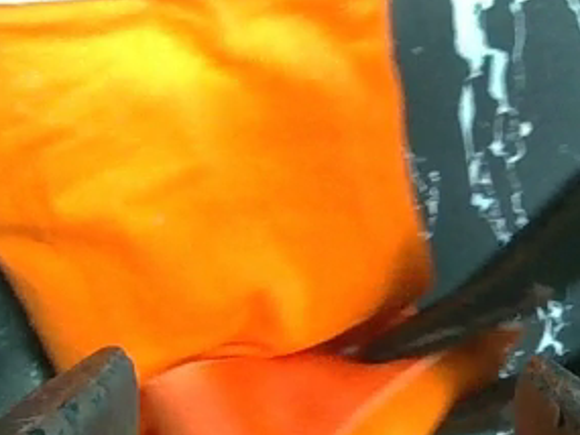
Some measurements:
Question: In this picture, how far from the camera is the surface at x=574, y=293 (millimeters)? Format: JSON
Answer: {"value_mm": 293}

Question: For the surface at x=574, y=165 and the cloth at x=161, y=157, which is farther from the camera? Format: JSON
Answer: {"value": "surface at x=574, y=165"}

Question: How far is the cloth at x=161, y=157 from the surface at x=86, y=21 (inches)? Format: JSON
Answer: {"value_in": 1.1}

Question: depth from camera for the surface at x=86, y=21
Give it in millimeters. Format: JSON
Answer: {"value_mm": 161}

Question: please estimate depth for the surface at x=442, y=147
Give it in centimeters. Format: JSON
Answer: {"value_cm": 24.9}

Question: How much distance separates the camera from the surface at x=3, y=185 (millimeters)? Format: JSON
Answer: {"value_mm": 162}

